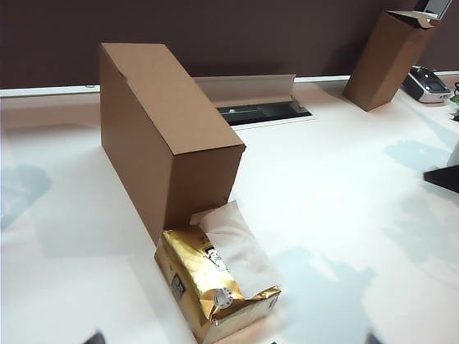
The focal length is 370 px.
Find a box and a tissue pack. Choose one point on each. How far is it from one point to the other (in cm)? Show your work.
Box: pixel (400, 36), depth ~ 92.9 cm
Tissue pack: pixel (216, 309), depth ~ 40.6 cm
Offset in the image plane ~ 64.7 cm
Depth offset = 92.9 - 40.6 = 52.3 cm
Distance = sqrt(offset in the image plane**2 + depth offset**2) = sqrt(64.7**2 + 52.3**2) = 83.2 cm
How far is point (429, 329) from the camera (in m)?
0.559
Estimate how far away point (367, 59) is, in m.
1.001
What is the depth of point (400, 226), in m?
0.720
